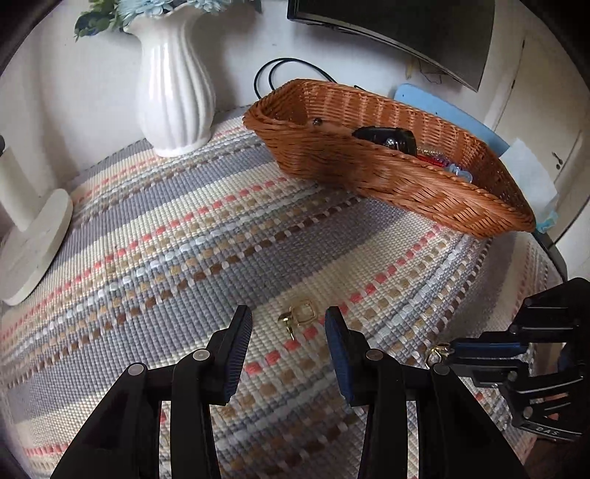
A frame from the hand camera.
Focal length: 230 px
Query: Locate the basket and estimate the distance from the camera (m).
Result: (x=387, y=184), 0.170 m
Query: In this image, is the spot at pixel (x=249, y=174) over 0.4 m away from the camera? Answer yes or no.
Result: No
